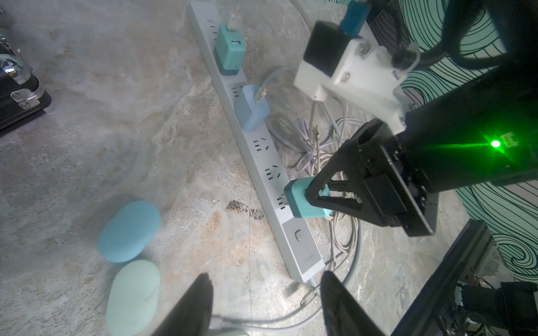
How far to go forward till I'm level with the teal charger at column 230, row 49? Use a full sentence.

Ignoring sideways offset, the teal charger at column 230, row 49 is ahead of the fingertips along the gripper's pointing direction by 219 mm.

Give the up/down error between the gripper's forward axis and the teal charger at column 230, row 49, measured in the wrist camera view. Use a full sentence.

In the gripper's frame, the teal charger at column 230, row 49 sits relative to its pointing line, up or down, at 110 mm up.

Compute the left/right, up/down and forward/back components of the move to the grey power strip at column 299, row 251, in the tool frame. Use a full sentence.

The TCP reaches the grey power strip at column 299, row 251 after a tool-frame translation of 47 mm right, 116 mm down and 119 mm forward.

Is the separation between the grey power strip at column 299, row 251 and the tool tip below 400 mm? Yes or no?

Yes

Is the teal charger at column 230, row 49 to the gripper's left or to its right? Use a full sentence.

To bring the tool in line with the teal charger at column 230, row 49, nudge it left.

